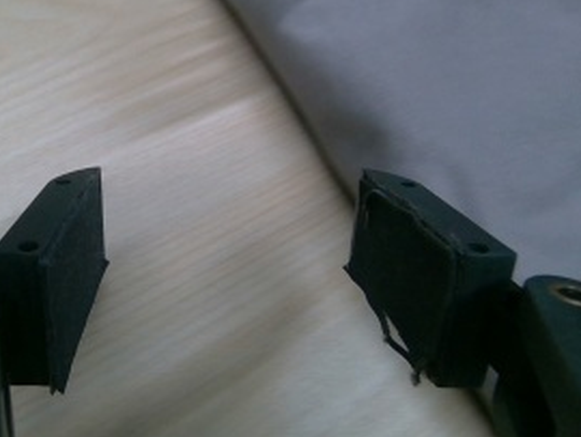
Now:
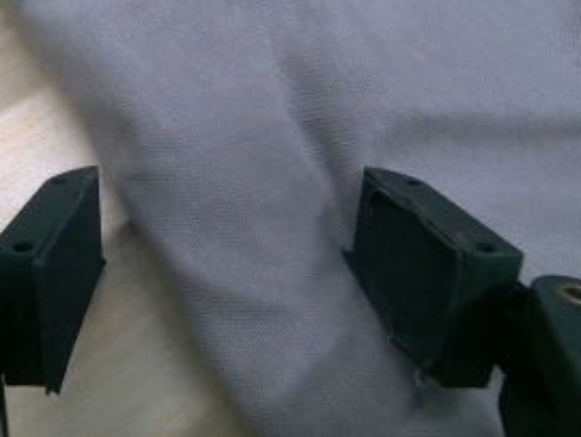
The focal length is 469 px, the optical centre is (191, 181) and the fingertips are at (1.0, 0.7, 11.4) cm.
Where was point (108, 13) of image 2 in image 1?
[369, 43]
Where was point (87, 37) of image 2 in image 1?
[347, 60]
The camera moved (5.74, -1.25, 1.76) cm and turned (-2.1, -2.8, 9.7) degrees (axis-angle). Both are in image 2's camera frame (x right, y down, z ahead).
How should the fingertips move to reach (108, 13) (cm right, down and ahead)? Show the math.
Same point in image 1: (369, 43)
Lens distortion: small
With the camera's turn undone = (369, 43) rotated by (2.1, 2.8, -9.7) degrees = (370, -10)
Disparity in x = 370 − 108 = 262 px
Pixels from centre = 370 − 191 = 179 px
Depth = (focal length × move right − pixels from centre × move ahead) ÷ disparity = (469 × 5.74 − 179 × 1.76) ÷ 262 = (2692.06 − 315.04) ÷ 262 = 2377.02 ÷ 262 = 9.1 cm
Right of the camera = (x − centre x) × depth ÷ focal length = (108 − 191) × 9.1 ÷ 469 = -1.6 cm
Down from the camera = (y − centre y) × depth ÷ focal length = (13 − 181) × 9.1 ÷ 469 = -3.3 cm
Offset = (right, down, depth) − fingertips = (-1.6, -3.3, 9.1) − (1.0, 0.7, 11.4) = (-2.6, -4.0, -2.3) cm
Between the fingers? no
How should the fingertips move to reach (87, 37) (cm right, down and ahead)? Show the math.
Same point in image 1: (347, 60)
Lens distortion: small
With the camera's turn undone = (347, 60) rotated by (2.1, 2.8, -9.7) degrees = (350, 12)
Disparity in x = 350 − 87 = 263 px
Pixels from centre = 350 − 191 = 159 px
Depth = (focal length × move right − pixels from centre × move ahead) ÷ disparity = (469 × 5.74 − 159 × 1.76) ÷ 263 = (2692.06 − 279.84) ÷ 263 = 2412.22 ÷ 263 = 9.2 cm
Right of the camera = (x − centre x) × depth ÷ focal length = (87 − 191) × 9.2 ÷ 469 = -2.0 cm
Down from the camera = (y − centre y) × depth ÷ focal length = (37 − 181) × 9.2 ÷ 469 = -2.8 cm
Offset = (right, down, depth) − fingertips = (-2.0, -2.8, 9.2) − (1.0, 0.7, 11.4) = (-3.0, -3.5, -2.2) cm
Between the fingers? no
